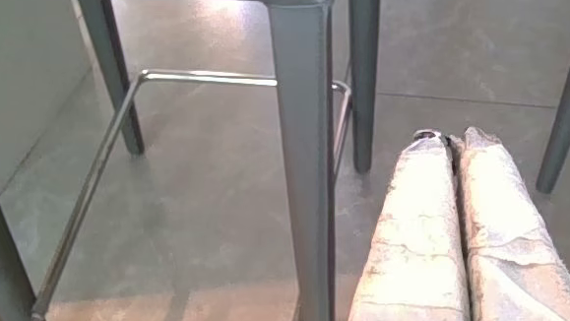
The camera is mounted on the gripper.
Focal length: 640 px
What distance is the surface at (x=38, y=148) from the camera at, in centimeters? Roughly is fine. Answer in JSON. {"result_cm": 118}
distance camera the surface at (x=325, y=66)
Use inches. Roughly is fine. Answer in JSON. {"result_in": 19}
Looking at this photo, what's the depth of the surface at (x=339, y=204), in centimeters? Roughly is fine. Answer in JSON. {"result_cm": 105}
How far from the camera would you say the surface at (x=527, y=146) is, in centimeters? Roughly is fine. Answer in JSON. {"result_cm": 113}
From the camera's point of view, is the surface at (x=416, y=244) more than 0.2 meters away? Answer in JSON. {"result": false}
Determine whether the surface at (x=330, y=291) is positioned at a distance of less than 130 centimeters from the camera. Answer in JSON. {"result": true}
